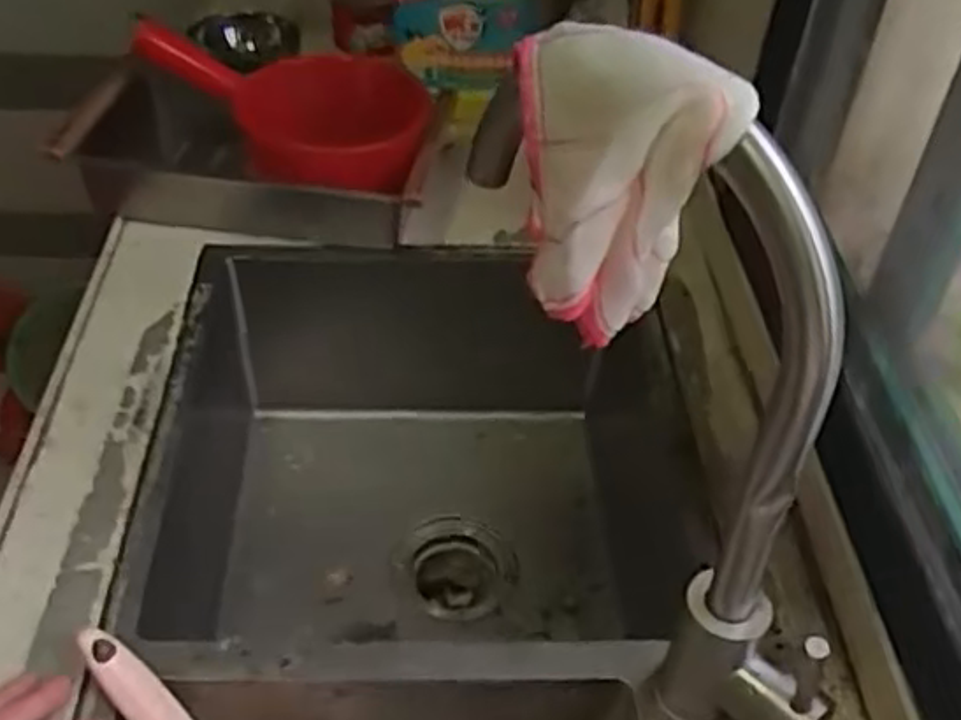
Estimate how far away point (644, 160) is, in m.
0.423
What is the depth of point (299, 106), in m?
0.908
